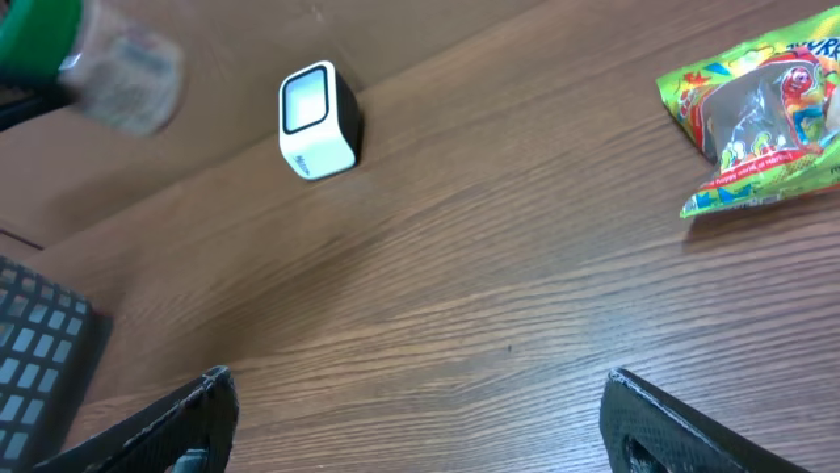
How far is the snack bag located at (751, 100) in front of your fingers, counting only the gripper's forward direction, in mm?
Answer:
219
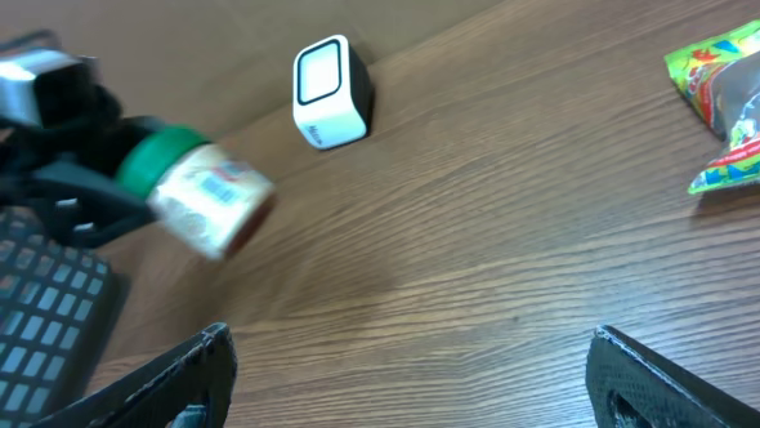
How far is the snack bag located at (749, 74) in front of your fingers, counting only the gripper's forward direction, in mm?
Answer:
220
